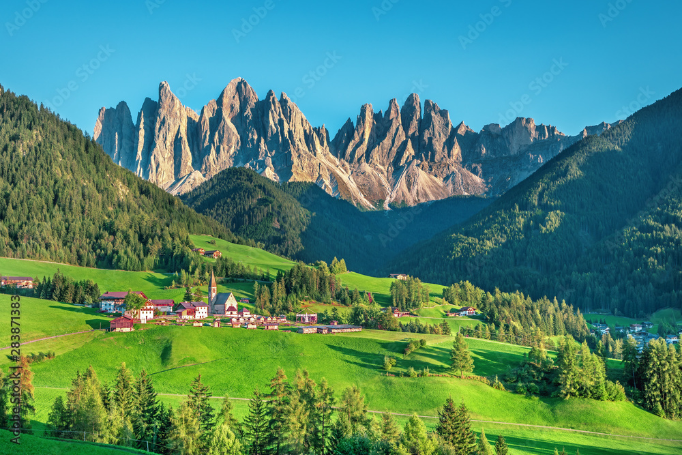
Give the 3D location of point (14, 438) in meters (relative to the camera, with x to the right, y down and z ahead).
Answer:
(-25.50, 16.52, 47.09)

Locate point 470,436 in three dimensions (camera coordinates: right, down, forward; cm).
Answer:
(1482, 2381, 6875)

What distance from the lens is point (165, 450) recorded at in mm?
62844

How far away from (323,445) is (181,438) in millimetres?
15429

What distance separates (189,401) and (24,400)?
18.8m

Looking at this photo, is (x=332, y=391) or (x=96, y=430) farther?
(x=332, y=391)

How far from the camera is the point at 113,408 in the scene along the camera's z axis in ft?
213

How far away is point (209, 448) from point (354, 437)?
15.0 metres

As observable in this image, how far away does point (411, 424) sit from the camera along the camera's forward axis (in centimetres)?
6072

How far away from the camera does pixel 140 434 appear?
213ft

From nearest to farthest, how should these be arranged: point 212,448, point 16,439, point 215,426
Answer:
point 16,439 < point 212,448 < point 215,426

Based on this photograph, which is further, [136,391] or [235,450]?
[136,391]

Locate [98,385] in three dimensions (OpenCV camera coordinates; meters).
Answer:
(-27.44, 17.83, 68.19)

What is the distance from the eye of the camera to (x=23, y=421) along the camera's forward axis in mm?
59938

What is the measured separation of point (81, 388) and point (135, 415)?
258 inches

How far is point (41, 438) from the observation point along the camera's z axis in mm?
51344

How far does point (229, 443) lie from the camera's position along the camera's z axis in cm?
5631

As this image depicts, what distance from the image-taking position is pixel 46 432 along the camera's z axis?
61.0 metres

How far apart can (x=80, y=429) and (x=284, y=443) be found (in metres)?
20.9

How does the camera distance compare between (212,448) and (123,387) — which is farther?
(123,387)

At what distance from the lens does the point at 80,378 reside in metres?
68.8

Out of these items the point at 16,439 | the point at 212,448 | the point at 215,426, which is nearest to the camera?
the point at 16,439

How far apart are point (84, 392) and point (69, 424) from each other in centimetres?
437
